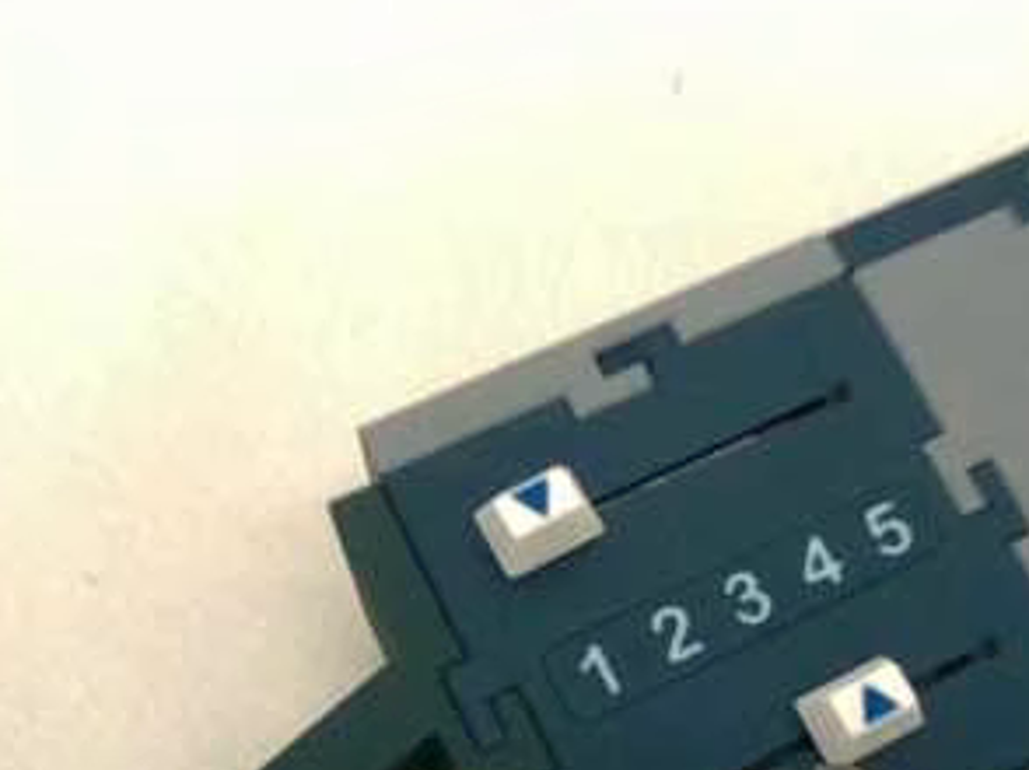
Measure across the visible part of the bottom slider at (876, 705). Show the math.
Physical size ~ 2.0 cm
Endpoints: (809, 739), (913, 687)
Apparent size = sqrt((913 - 809)**2 + (739 - 687)**2) = 116 px
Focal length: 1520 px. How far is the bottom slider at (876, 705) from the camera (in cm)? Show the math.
Distance from the camera = focal length * physical size / apparent size = 1520 * 2.0 / 116 = 26.2 cm
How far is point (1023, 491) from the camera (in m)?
0.290
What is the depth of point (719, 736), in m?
0.268
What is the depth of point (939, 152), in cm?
41.2
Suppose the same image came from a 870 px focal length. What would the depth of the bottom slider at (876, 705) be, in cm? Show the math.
Distance from the camera = focal length * physical size / apparent size = 870 * 2.0 / 116 = 15.0 cm
